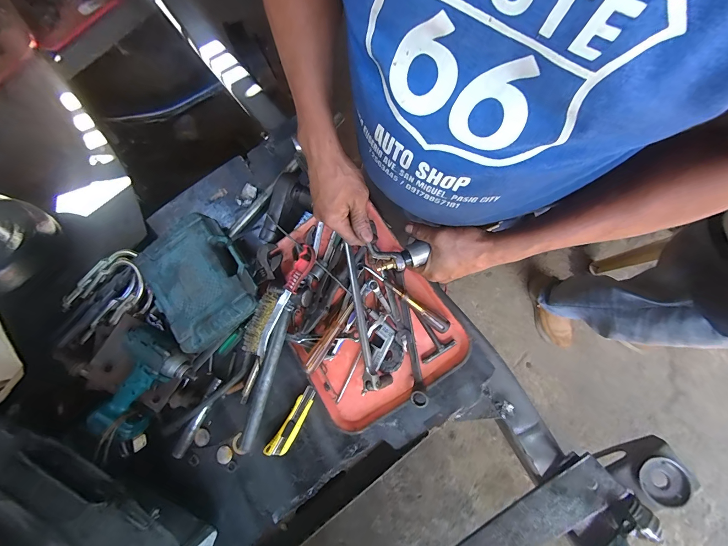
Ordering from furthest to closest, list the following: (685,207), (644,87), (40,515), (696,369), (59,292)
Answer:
(696,369) > (59,292) > (40,515) > (685,207) > (644,87)

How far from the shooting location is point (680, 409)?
1.08 meters

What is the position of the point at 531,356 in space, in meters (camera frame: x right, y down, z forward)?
(0.639, 0.321, 1.179)

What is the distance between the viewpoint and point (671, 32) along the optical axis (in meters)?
0.14

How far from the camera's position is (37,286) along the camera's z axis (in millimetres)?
671

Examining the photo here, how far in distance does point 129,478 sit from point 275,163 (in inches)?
28.24

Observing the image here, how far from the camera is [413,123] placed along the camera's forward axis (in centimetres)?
26.0

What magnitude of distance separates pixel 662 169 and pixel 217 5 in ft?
6.74

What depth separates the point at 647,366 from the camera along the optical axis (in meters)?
1.14

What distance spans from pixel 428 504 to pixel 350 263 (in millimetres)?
1049

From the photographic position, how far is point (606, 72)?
165 mm

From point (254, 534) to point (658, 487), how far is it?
2.250ft

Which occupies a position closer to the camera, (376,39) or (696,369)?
(376,39)

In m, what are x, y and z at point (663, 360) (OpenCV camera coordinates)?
(1.156, 0.339, 1.190)

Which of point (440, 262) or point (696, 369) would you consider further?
point (696, 369)

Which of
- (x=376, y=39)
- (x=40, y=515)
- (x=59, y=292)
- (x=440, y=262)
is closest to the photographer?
(x=376, y=39)

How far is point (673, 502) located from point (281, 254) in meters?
0.78

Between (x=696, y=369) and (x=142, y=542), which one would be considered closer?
(x=142, y=542)

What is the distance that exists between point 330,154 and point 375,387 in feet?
1.23

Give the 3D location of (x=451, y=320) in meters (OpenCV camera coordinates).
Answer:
(0.159, 0.086, 0.564)

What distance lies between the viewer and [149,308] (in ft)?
2.20

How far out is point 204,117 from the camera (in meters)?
1.36

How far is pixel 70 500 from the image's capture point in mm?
468
